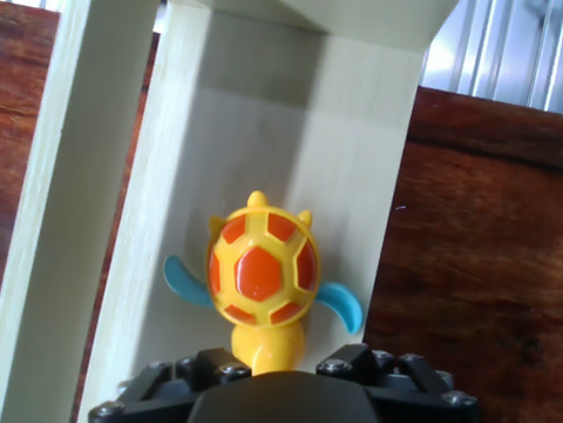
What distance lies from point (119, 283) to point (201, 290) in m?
0.06

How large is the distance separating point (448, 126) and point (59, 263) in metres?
0.46

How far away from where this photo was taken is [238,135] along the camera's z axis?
13.27 inches

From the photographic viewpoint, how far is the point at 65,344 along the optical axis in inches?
10.82

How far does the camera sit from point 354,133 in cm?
33.2

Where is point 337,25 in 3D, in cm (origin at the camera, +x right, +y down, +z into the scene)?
(3.3, -11.0, 31.4)

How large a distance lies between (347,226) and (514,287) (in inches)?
13.06

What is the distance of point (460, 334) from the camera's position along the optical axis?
58.0cm

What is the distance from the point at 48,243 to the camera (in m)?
0.23

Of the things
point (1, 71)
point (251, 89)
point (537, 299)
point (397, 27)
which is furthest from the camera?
point (1, 71)

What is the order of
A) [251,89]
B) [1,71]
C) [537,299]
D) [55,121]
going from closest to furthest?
[55,121]
[251,89]
[537,299]
[1,71]

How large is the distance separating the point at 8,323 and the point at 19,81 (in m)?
0.48

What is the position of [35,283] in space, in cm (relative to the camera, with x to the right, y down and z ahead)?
(-10.6, 3.1, 23.2)

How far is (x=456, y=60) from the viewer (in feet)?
1.91

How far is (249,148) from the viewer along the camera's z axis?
1.104ft

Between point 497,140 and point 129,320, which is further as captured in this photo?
point 497,140

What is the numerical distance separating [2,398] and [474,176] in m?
0.50

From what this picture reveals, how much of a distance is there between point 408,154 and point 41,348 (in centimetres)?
43.7

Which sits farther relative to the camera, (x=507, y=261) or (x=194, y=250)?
(x=507, y=261)

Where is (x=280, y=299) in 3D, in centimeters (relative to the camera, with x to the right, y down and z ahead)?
(0.0, 4.7, 28.5)

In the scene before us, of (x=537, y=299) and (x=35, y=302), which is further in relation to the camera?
(x=537, y=299)

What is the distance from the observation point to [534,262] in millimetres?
575

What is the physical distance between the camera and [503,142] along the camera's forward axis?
0.58 meters
